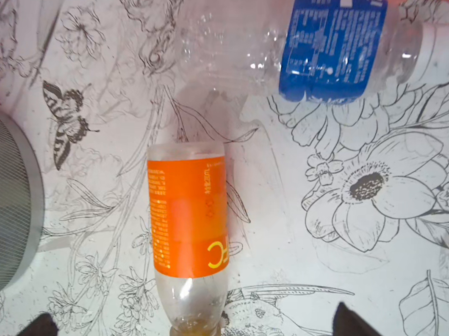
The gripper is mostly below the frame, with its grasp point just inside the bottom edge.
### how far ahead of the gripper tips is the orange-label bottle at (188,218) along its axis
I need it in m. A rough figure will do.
0.09 metres forward.

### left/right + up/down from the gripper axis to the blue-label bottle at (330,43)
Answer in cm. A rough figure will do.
7 centimetres to the right; 7 centimetres up.

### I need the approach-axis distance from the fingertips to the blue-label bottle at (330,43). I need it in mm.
Approximately 109 millimetres.

